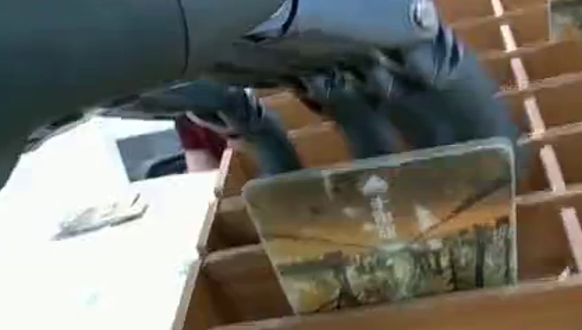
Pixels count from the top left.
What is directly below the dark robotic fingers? A card with a printed outdoor scene is directly below the fingers.
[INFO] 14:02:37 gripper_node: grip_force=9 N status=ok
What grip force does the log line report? The log line reports a grip force of 9 N.
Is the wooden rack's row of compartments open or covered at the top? The compartments are open.
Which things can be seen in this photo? A dark robotic hand, a picture card, a wooden rack with compartments and a white surface can be seen.
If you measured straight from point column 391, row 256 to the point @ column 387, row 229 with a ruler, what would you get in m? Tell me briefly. Just about 0.008 m.
